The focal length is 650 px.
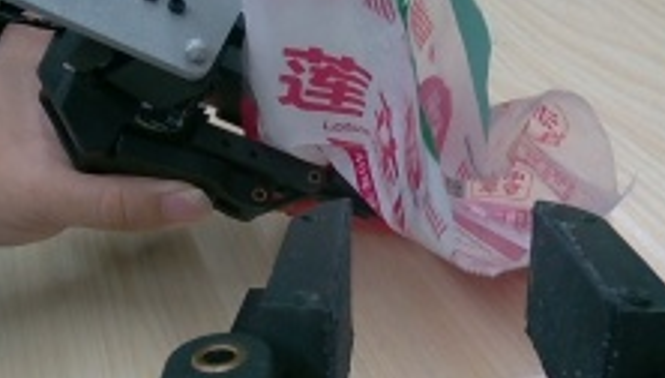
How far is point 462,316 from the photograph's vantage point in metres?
0.271

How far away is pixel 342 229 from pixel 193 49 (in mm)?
93

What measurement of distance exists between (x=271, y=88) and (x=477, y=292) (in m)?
0.140

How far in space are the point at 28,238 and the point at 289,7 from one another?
150 millimetres

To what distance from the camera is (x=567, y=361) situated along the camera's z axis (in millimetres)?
84

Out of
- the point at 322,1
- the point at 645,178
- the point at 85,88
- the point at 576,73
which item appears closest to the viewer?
the point at 322,1

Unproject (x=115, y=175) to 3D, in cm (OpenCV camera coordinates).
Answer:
(-7.3, -0.4, 22.8)

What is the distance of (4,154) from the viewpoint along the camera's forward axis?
23.6 centimetres

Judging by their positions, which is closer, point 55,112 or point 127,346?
point 55,112

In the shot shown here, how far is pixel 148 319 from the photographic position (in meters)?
0.305

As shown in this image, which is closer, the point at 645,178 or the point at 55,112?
the point at 55,112

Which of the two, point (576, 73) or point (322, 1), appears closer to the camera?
point (322, 1)

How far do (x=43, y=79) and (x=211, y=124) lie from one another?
52 millimetres

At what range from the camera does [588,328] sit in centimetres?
7.7

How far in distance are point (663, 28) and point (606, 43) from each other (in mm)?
34

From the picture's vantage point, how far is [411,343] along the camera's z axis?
0.267 meters

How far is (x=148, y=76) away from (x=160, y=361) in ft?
0.470

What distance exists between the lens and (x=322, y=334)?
7.3 cm

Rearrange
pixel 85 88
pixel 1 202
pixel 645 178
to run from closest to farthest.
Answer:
pixel 85 88 < pixel 1 202 < pixel 645 178

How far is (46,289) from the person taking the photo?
0.330m

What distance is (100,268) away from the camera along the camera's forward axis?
1.092 feet

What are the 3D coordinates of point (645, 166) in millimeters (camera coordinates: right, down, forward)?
(151, -11, 302)

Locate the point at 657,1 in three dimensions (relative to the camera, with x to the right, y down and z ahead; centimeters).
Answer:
(19.6, -11.3, 38.0)
